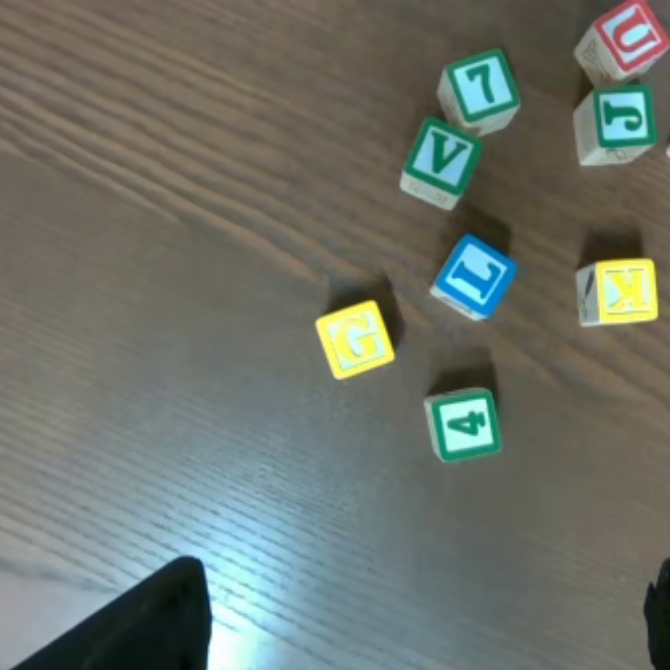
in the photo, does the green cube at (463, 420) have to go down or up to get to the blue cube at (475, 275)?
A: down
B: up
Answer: B
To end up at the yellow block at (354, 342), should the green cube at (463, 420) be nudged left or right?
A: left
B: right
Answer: A
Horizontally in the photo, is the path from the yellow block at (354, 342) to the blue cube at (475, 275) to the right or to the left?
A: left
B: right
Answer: B
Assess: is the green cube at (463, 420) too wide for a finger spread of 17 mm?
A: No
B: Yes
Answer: B
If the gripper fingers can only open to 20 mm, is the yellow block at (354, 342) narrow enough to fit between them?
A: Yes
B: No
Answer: B
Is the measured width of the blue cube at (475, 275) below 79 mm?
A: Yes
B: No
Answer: A
